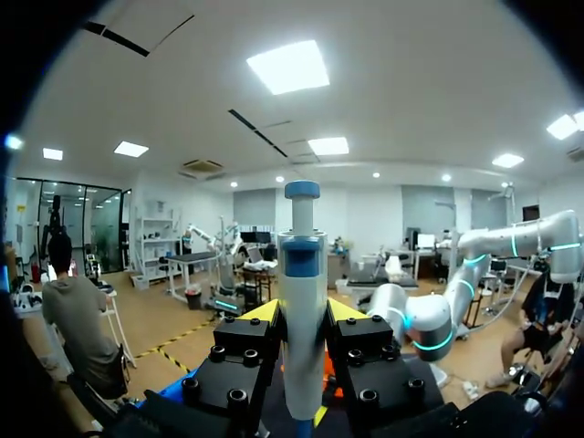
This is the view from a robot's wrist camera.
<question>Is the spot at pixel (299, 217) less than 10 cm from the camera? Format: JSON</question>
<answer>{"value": true}</answer>
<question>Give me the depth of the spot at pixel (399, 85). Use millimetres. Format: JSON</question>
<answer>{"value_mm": 1324}</answer>
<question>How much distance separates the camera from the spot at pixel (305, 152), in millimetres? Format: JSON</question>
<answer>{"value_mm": 3335}</answer>
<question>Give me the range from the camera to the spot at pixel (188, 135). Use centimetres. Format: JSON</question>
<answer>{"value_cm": 228.9}</answer>
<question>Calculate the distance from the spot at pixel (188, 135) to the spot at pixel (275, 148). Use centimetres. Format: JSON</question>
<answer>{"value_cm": 148.0}</answer>
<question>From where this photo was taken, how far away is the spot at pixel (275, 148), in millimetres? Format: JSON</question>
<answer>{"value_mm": 3113}</answer>
